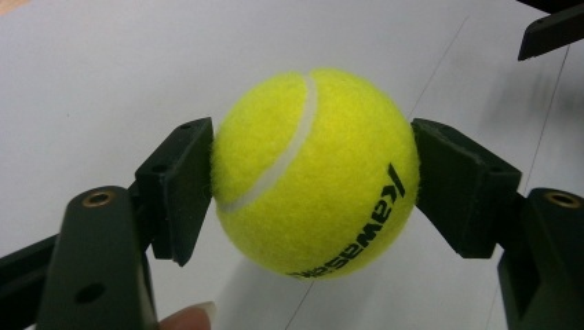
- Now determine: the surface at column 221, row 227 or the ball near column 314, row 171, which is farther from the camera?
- I think the surface at column 221, row 227.
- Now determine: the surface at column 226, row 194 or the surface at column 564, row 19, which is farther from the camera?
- I think the surface at column 564, row 19.
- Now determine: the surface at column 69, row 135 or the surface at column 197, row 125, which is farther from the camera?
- I think the surface at column 69, row 135.
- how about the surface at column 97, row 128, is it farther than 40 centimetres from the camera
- No.
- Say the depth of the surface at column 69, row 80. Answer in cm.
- That's 20.7 centimetres.
